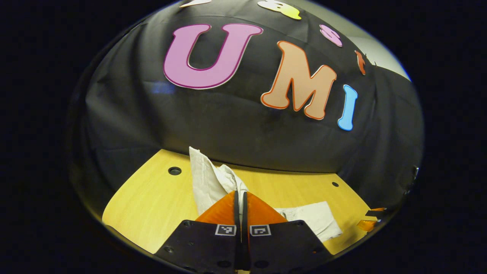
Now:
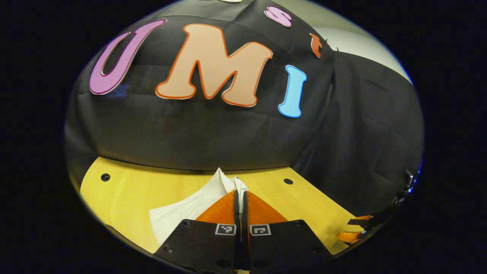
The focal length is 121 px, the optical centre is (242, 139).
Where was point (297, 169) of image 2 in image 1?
[341, 175]
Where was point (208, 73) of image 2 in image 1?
[299, 90]
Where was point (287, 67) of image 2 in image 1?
[344, 86]
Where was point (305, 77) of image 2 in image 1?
[356, 96]
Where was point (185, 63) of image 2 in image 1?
[283, 79]
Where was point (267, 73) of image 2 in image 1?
[332, 91]
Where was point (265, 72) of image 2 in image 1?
[331, 91]
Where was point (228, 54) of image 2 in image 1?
[310, 76]
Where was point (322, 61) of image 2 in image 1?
[367, 79]
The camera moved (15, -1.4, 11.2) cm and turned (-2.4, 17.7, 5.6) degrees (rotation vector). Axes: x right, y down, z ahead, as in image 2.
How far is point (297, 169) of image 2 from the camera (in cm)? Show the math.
In image 1: (341, 175)
Lens distortion: too large to triangulate
Estimated depth ≈ 72.0 cm
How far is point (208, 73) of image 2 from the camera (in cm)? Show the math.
In image 1: (299, 90)
Lens distortion: too large to triangulate
Estimated depth ≈ 28.3 cm
